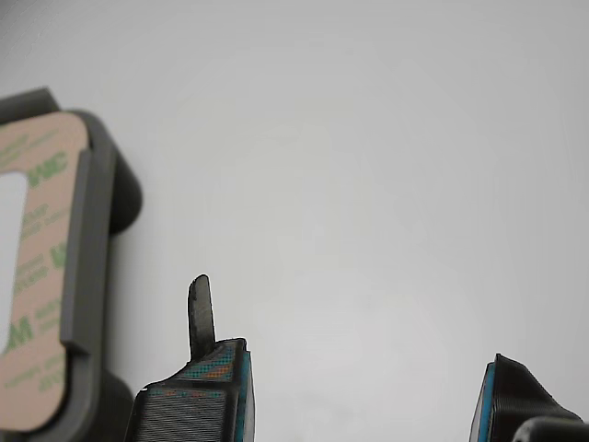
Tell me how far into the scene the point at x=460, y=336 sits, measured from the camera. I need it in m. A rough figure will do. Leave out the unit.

0.28

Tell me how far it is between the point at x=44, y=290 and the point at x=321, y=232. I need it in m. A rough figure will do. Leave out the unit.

0.14

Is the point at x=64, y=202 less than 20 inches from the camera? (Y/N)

Y

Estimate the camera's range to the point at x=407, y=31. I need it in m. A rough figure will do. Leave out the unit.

0.36

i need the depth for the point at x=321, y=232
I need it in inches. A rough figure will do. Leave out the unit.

12

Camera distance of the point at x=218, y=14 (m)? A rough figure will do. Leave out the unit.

0.38

